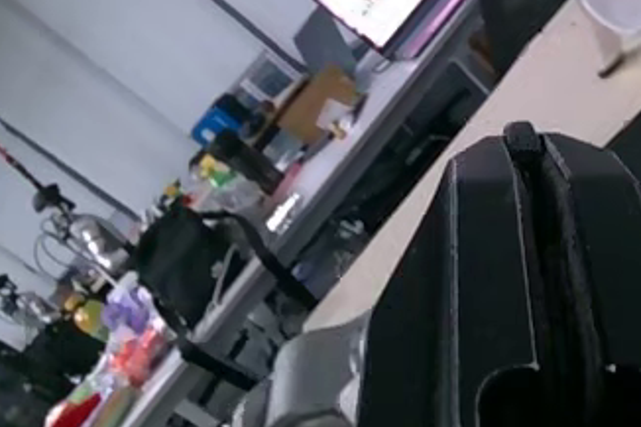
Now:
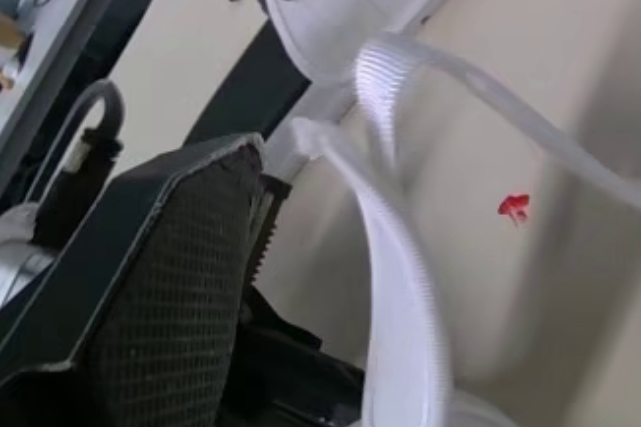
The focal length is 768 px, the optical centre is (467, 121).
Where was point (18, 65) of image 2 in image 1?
[352, 120]
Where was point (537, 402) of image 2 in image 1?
out of view
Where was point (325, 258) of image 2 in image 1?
out of view
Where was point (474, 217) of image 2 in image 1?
out of view
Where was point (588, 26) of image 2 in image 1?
out of view
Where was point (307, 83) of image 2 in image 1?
out of view
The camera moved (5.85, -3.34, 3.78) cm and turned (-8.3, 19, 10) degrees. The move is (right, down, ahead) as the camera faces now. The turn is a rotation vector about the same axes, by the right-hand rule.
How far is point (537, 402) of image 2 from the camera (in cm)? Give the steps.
In image 1: out of view, so can't triangulate
Depth by eye ≈ 20.2 cm
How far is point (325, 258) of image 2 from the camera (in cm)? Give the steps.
In image 1: out of view, so can't triangulate
Depth by eye ≈ 30.9 cm
